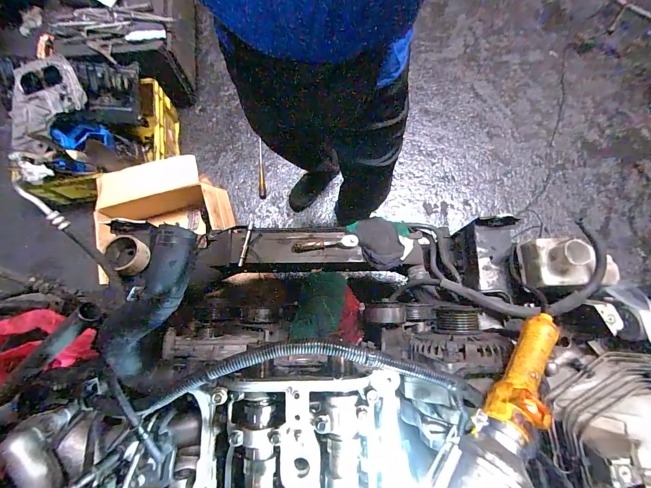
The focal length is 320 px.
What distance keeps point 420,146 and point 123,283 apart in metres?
1.312

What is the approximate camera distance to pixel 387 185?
0.876m

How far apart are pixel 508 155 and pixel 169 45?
1.555 m

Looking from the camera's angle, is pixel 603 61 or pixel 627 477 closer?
pixel 627 477

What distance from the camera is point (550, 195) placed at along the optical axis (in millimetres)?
1422

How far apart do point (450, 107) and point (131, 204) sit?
1.490m

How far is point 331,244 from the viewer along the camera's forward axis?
2.963ft

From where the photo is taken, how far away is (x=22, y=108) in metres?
1.250

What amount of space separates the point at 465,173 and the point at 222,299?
1.246 m

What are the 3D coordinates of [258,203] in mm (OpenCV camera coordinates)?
(-301, -183, 1429)

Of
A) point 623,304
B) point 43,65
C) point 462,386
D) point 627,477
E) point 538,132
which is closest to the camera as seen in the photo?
point 462,386

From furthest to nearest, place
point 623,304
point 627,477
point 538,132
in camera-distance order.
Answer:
1. point 538,132
2. point 623,304
3. point 627,477

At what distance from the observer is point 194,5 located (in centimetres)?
154.9

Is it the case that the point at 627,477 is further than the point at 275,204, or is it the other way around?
the point at 275,204

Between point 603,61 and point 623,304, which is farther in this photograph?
point 603,61

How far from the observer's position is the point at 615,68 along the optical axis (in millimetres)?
1541

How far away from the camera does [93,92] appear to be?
1320 millimetres

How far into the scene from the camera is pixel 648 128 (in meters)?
1.444

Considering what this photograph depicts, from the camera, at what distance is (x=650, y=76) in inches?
58.59

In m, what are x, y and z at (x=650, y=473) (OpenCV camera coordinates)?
(0.561, 0.397, 0.550)

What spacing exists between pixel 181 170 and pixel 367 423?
4.026ft

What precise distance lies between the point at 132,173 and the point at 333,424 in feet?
4.290

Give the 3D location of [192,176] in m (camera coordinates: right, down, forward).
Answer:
(-0.543, -0.275, 1.296)
